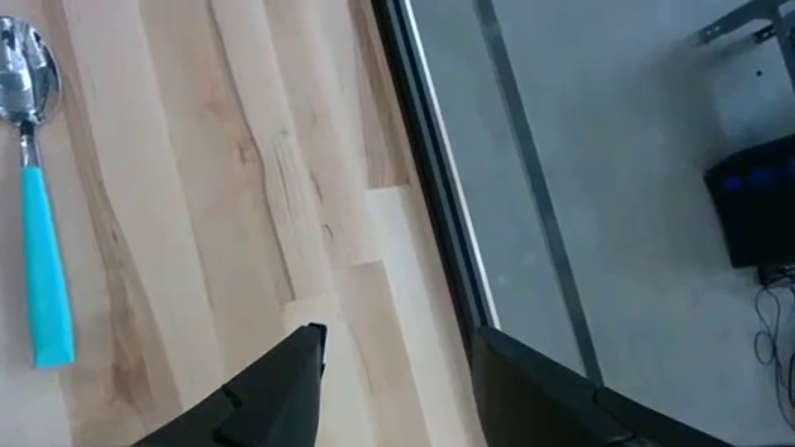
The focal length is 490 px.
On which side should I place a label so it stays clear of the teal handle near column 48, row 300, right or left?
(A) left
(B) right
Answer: (B)
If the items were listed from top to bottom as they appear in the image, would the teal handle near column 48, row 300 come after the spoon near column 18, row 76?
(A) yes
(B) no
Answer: (A)
